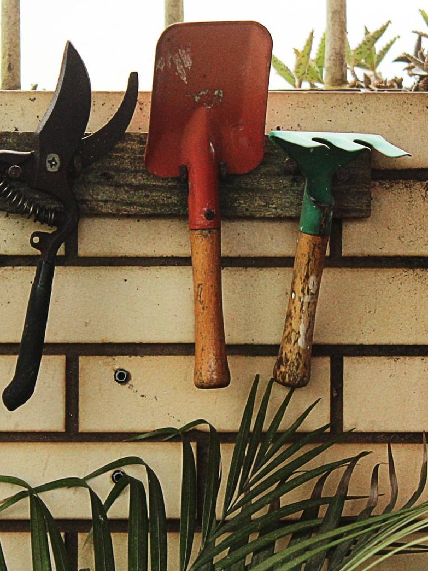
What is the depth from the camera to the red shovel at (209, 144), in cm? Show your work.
Opposite edges: (236, 21), (197, 389)
Actual span across the line of sight ≈ 21.7 cm
Span in the image = √((236 - 197)² + (389 - 21)²) = 370 px
Focal length ≈ 2010 px
Depth = focal length · actual span / span in the image = 2010 · 21.7 / 370 = 117.9 cm
